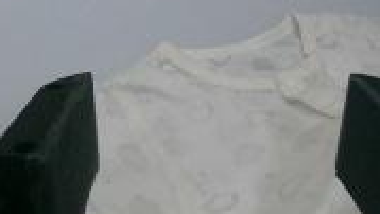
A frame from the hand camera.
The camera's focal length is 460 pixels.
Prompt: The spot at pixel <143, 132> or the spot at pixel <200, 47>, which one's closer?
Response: The spot at pixel <143, 132> is nearer the lens.

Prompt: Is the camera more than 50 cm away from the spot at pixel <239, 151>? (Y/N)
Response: N

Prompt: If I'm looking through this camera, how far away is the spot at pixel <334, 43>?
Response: It's about 35.3 cm away.

